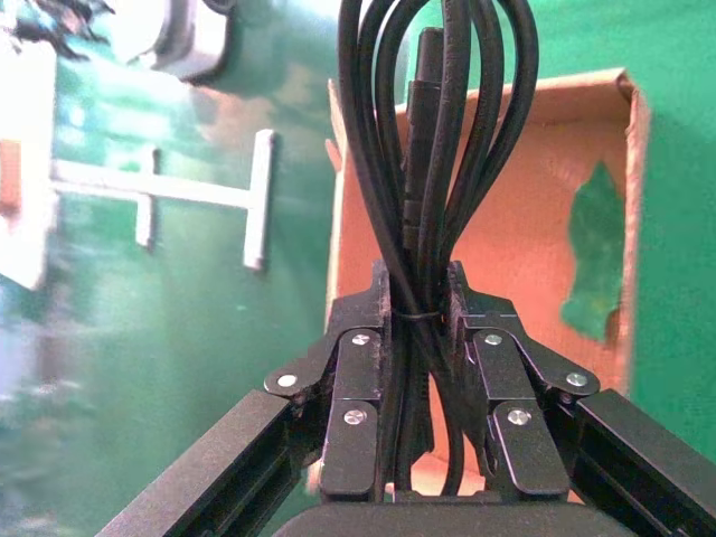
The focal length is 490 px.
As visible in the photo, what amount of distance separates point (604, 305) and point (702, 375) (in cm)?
5.7

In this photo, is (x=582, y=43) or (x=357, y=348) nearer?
(x=357, y=348)

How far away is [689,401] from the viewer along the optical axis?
0.23 metres

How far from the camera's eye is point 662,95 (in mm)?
238

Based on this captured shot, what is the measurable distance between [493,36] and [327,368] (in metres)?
0.09

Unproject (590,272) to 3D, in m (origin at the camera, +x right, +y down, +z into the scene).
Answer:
(0.131, 0.002, 0.267)

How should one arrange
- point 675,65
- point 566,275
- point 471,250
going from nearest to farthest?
point 675,65 → point 566,275 → point 471,250

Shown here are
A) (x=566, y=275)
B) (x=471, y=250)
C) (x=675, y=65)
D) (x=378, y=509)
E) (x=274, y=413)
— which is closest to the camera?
(x=378, y=509)

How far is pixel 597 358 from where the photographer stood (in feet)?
0.87

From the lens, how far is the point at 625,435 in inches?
3.38

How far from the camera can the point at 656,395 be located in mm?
242

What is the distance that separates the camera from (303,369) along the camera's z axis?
0.11 metres

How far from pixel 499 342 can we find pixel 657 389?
183 mm

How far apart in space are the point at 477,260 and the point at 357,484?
254 millimetres

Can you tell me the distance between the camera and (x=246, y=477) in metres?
0.09

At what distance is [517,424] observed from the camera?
0.09 metres

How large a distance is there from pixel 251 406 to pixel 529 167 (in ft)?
0.81

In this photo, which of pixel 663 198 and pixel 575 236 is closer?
pixel 663 198

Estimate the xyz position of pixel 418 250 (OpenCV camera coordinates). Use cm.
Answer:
(1.8, -0.5, 13.9)

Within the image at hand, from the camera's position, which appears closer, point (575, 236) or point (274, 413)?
point (274, 413)

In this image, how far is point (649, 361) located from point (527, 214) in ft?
0.35

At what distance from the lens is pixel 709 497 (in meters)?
0.07

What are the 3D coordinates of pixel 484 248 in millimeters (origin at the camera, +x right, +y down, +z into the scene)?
(83, -13, 313)
